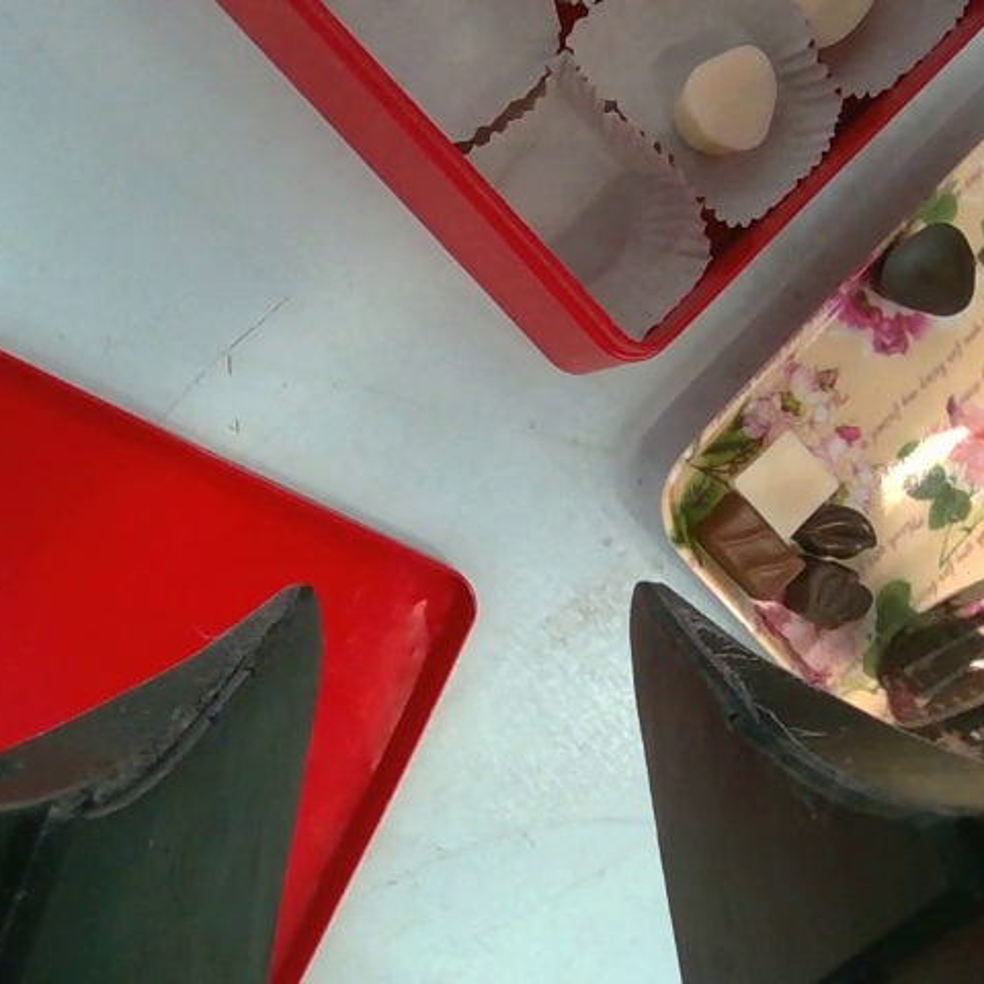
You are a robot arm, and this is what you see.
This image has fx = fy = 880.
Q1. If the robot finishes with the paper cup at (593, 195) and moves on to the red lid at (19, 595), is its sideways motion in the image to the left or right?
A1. left

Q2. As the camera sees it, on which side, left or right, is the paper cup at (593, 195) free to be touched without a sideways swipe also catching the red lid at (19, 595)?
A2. right

